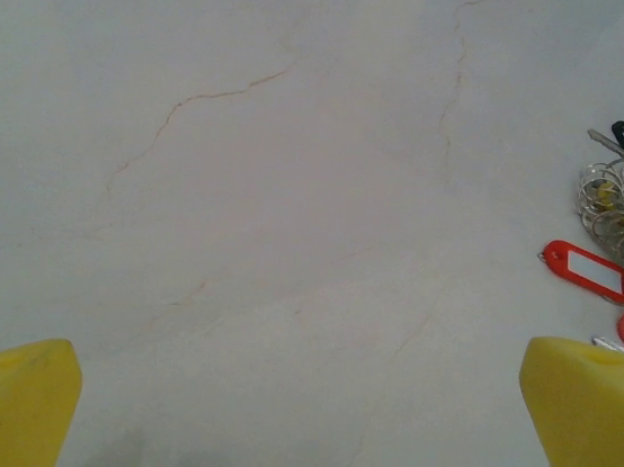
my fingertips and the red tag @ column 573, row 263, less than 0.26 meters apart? Yes.
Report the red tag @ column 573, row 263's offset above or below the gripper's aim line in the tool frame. Down 0.059 meters.
